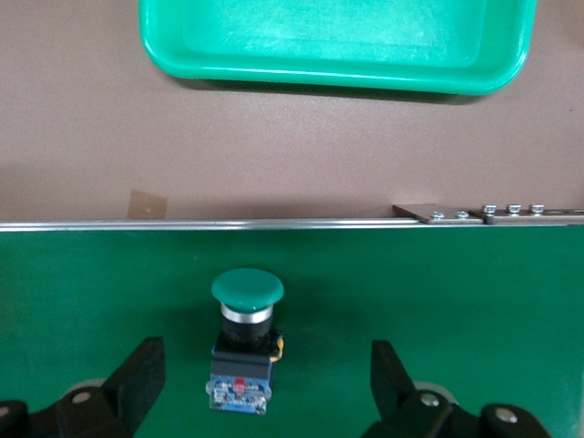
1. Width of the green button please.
Roughly 3.9 cm.
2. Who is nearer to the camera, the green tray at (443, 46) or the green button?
The green button.
